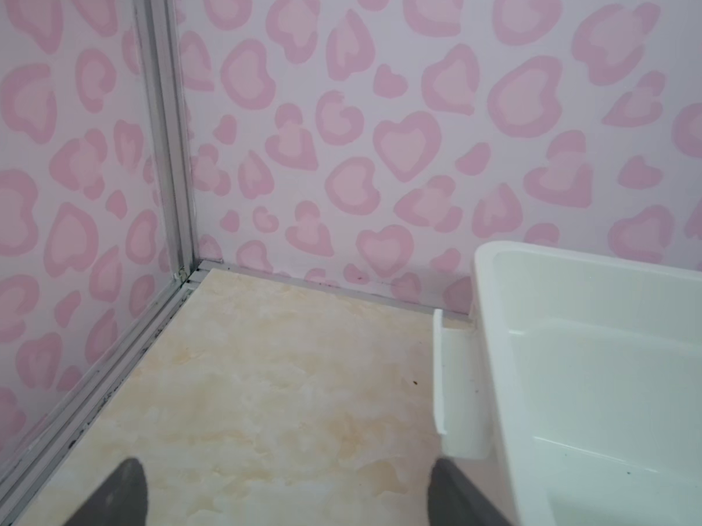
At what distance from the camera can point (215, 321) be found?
1.495ft

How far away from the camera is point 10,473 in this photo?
0.31 m

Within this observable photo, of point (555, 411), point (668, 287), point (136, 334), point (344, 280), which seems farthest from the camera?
point (344, 280)

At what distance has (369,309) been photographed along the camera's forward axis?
51.3 centimetres

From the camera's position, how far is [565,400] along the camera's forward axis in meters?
0.37

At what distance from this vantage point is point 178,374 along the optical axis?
38.7 cm

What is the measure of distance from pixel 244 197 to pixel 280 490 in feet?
1.13

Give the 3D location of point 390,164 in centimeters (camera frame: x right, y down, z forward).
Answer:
(4.2, -11.0, 47.8)

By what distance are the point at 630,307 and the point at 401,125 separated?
0.863 feet

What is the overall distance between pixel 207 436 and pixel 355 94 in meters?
0.37

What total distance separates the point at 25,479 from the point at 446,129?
520mm

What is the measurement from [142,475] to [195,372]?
0.34m

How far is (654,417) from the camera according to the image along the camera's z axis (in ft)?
1.19

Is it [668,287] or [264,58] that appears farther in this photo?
[264,58]

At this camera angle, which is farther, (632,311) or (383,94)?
(383,94)

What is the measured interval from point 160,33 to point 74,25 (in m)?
0.10

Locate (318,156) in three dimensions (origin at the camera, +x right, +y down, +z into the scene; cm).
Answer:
(-4.4, -12.4, 48.5)

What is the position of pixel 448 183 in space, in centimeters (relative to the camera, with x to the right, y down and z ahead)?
(10.8, -8.7, 48.1)

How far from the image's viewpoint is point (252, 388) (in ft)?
1.28

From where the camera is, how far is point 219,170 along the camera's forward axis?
511 millimetres

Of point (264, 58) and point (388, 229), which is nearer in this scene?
point (264, 58)

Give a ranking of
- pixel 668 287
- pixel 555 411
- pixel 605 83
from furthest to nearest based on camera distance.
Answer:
pixel 605 83, pixel 555 411, pixel 668 287

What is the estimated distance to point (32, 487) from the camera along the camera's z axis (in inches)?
11.46
